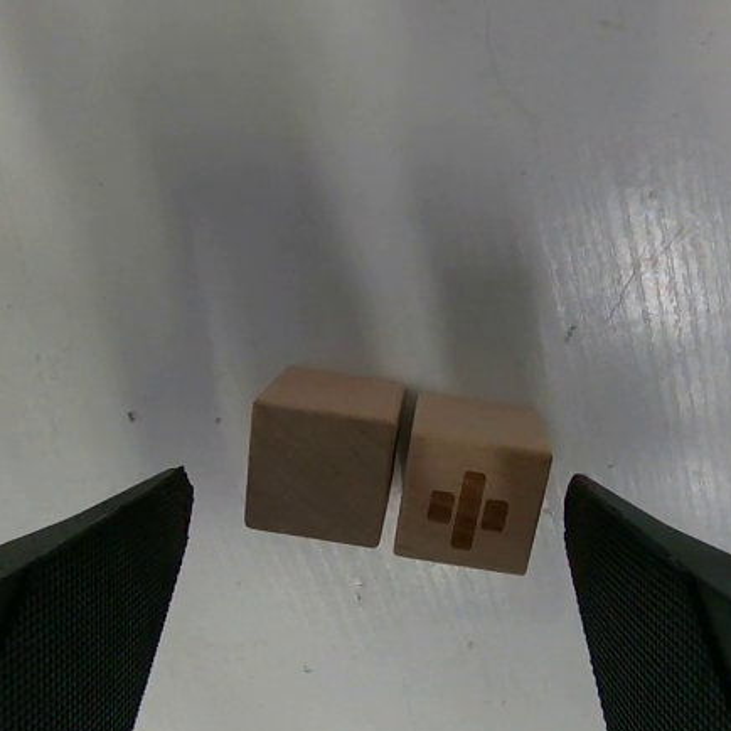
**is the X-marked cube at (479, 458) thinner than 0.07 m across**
yes

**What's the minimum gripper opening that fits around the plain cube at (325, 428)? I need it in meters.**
0.030 m

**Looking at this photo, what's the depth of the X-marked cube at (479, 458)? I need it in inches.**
5.4 in

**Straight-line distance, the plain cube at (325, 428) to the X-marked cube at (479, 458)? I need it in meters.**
0.032 m

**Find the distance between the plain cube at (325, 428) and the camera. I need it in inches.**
5.4 in

